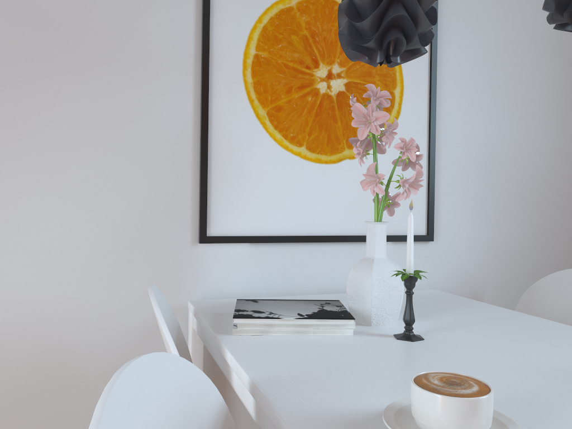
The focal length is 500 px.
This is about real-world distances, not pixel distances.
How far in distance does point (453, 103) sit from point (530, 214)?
20.4 inches

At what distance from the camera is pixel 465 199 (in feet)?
5.71

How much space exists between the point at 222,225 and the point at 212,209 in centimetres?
6

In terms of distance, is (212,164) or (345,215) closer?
(212,164)

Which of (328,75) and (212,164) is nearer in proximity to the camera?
(212,164)

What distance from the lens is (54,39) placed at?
133cm

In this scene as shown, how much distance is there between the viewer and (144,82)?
4.59 feet

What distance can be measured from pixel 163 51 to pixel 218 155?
333mm

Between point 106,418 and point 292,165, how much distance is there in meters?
1.14

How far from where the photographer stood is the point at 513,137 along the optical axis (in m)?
1.80

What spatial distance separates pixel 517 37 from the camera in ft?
5.91

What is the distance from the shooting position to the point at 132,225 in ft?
4.57

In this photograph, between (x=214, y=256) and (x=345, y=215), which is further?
(x=345, y=215)

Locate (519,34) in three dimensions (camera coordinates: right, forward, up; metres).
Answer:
(0.90, 1.80, 0.64)

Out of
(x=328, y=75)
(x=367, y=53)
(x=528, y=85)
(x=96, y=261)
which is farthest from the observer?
(x=528, y=85)

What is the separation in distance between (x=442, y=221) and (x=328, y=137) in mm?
514

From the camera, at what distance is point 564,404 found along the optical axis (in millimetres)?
703

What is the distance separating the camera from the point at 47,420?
1.33 m

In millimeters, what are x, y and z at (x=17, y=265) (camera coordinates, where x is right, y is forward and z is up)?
(-671, 1306, -149)

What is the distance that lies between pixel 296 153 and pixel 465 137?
641mm

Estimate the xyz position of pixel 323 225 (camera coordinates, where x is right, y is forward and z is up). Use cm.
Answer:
(17, 156, -5)

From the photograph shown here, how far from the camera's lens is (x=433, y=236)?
5.52 feet

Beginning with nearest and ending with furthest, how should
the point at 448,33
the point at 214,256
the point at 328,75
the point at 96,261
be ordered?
the point at 96,261, the point at 214,256, the point at 328,75, the point at 448,33
